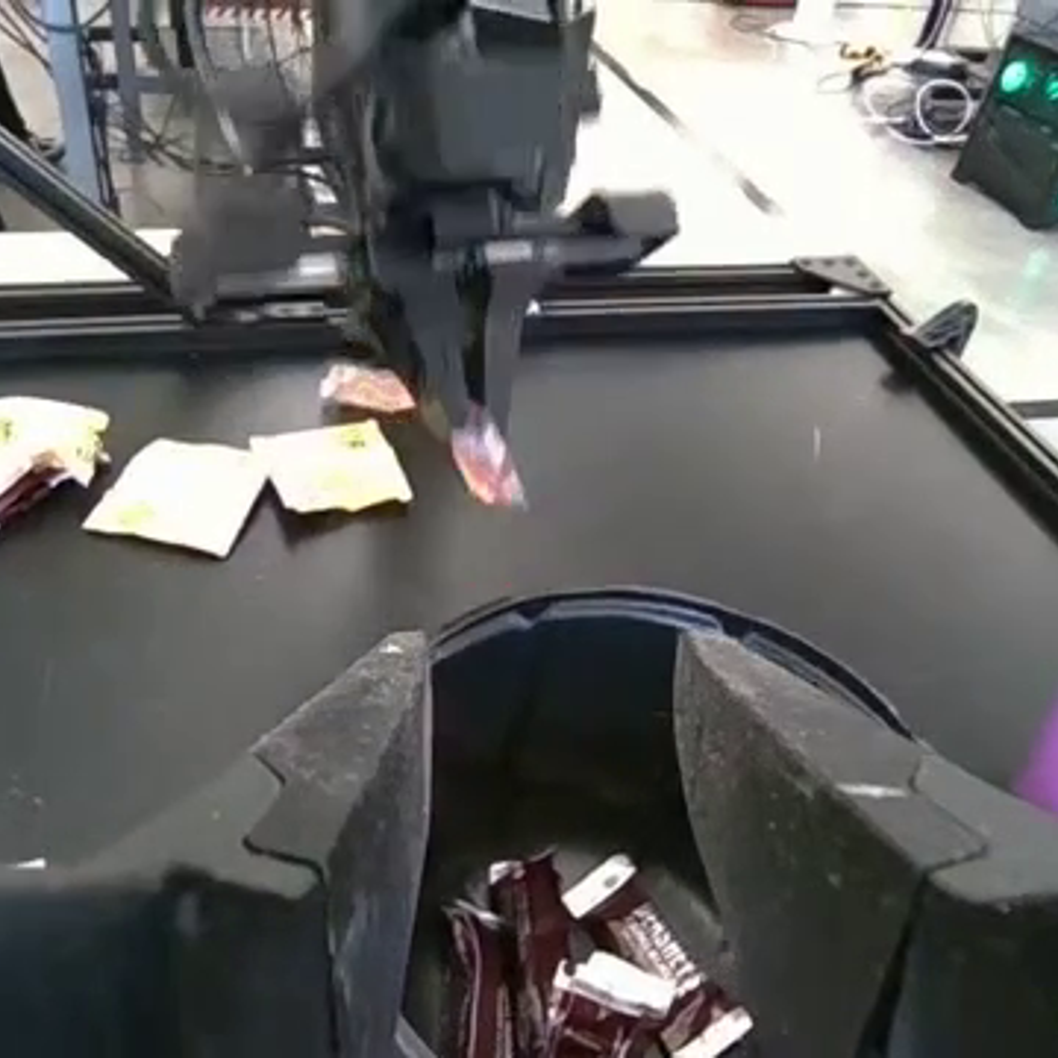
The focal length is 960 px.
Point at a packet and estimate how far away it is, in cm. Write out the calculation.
Pixel: (180, 501)
Edge pixels: (119, 480), (252, 508)
Apparent size = √((252 - 119)² + (508 - 480)²) = 136 px
Physical size ≈ 7.7 cm
Distance = focal length · physical size / apparent size = 960 · 7.7 / 136 = 54.4 cm
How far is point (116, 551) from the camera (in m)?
0.496
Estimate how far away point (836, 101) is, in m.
3.935
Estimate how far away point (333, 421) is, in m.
0.594
